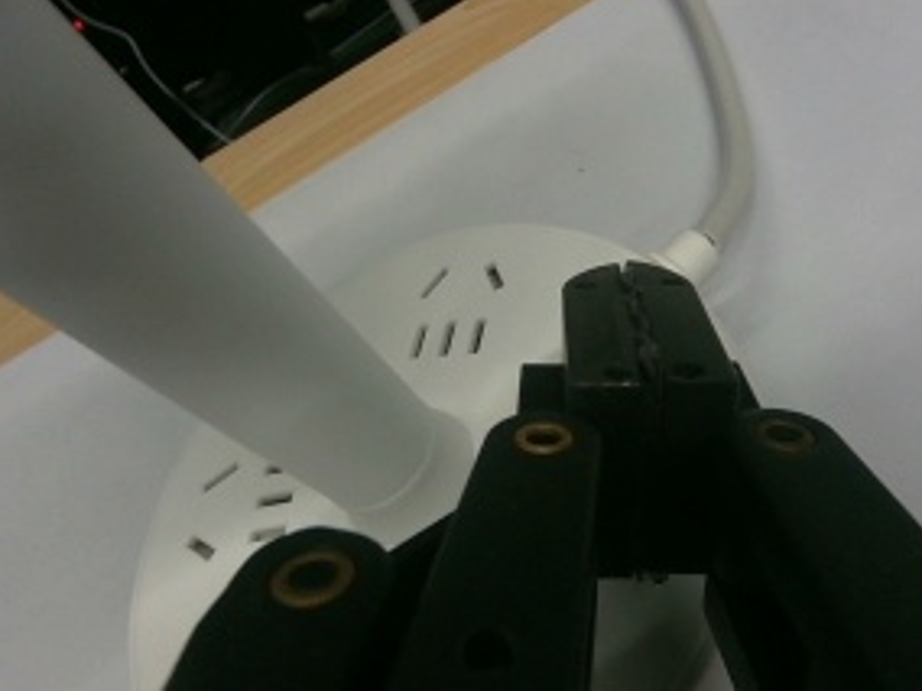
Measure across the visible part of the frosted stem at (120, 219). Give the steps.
Actual size: about 2.2 cm
Endpoints: (27, 307), (191, 154)
Apparent size = sqrt((191 - 27)^2 + (307 - 154)^2) = 224 px
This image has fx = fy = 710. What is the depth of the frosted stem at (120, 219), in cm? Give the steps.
Distance from the camera = focal length * actual size / apparent size = 710 * 2.2 / 224 = 7.0 cm
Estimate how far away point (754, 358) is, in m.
0.14
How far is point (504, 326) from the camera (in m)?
0.13
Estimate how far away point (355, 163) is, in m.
0.24
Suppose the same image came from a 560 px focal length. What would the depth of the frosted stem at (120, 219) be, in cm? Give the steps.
Distance from the camera = focal length * actual size / apparent size = 560 * 2.2 / 224 = 5.5 cm
